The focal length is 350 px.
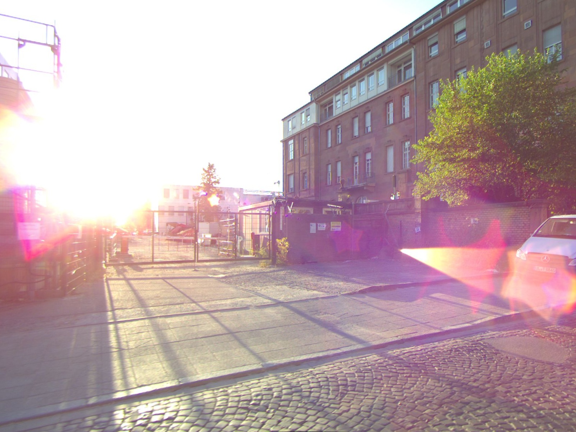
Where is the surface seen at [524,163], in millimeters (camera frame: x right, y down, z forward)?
(9881, -2114, 14280)

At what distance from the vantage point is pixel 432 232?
15.5 m

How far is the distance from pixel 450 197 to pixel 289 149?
36.8 metres

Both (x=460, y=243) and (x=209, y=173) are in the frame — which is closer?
(x=460, y=243)

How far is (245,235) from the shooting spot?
21.4 metres

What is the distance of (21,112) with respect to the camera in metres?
9.27

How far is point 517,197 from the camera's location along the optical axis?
1429cm

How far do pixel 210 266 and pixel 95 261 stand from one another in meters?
4.23

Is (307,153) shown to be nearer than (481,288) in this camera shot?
No

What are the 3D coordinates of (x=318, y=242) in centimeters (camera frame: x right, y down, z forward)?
(138, 114, 1597)

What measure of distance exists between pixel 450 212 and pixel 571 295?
6862mm

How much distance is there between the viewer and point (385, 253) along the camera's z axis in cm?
1709

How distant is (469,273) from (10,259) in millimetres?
12731

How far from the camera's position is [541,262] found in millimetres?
8722

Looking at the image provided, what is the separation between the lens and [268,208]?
1806 cm

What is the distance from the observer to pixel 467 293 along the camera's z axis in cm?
806

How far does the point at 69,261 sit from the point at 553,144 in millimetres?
15005

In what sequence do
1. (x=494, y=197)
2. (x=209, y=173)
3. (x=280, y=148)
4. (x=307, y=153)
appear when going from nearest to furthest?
(x=494, y=197), (x=307, y=153), (x=280, y=148), (x=209, y=173)

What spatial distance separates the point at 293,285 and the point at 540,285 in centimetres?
662

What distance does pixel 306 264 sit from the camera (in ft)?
50.0

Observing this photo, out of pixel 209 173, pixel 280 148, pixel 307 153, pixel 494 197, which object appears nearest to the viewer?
pixel 494 197

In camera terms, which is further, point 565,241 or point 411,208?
point 411,208

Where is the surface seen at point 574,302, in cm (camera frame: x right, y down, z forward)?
(624, 182, 738)
